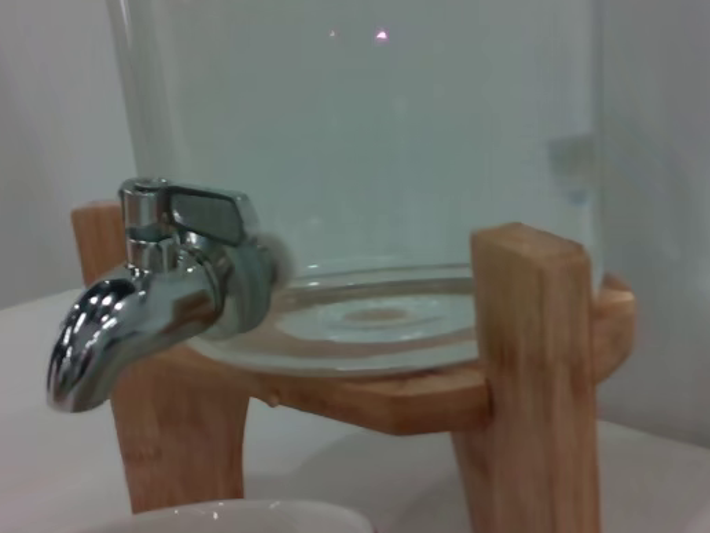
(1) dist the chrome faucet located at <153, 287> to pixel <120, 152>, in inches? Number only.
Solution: 18.0
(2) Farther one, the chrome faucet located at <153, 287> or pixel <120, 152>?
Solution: pixel <120, 152>
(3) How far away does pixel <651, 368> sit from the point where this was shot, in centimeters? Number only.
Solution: 40.7
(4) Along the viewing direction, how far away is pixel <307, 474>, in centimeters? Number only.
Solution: 39.5
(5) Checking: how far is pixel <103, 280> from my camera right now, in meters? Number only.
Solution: 0.219
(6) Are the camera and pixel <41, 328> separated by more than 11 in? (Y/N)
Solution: Y.
